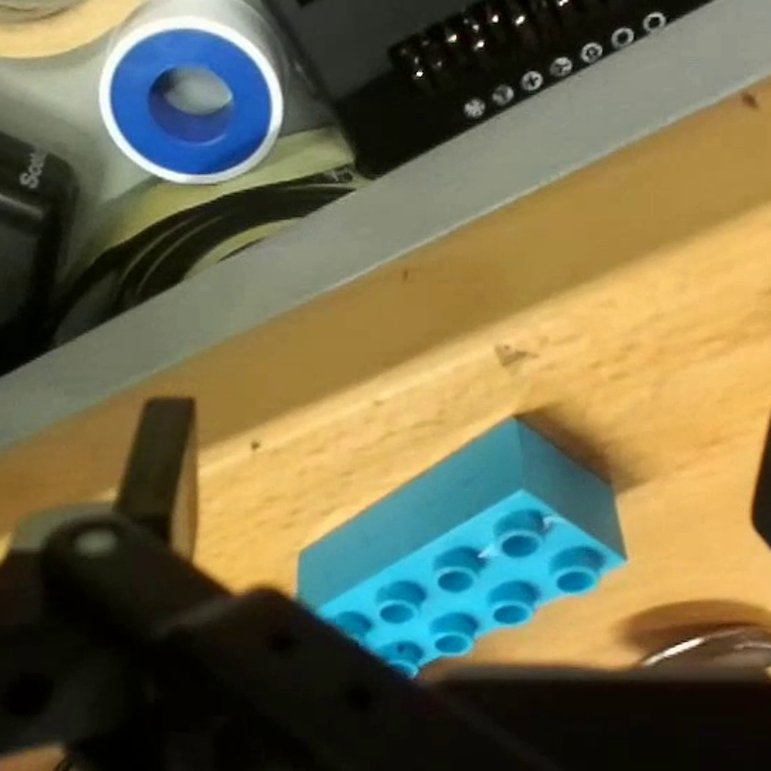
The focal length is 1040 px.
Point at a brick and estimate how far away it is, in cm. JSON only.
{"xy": [461, 527], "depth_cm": 22.8}
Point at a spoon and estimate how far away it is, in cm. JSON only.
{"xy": [722, 648], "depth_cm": 29.7}
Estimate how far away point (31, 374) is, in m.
0.337
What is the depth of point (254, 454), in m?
0.249
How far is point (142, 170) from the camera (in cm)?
38.3
